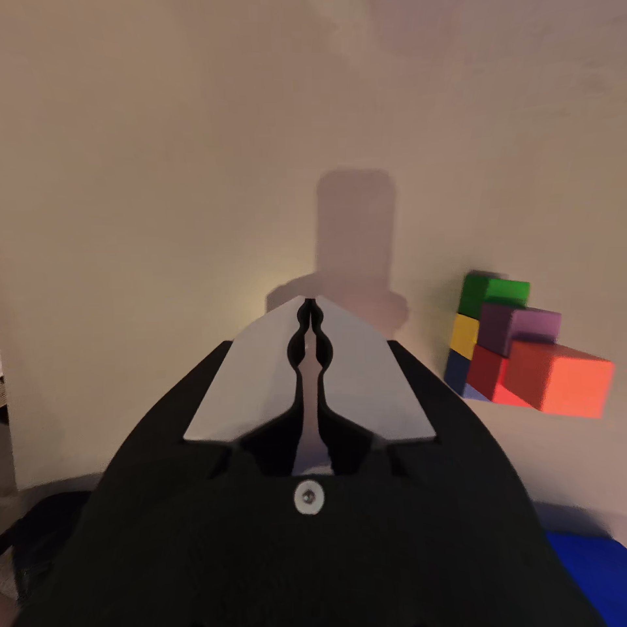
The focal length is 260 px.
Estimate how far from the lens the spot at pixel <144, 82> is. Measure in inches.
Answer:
6.0 in
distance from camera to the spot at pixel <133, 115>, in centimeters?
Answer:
15.6 cm
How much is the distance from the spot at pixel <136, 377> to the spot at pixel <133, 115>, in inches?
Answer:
6.6 in
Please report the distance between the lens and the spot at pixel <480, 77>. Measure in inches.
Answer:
6.1 in
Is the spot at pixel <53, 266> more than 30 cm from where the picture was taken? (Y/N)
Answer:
N
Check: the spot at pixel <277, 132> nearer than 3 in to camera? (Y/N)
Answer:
N
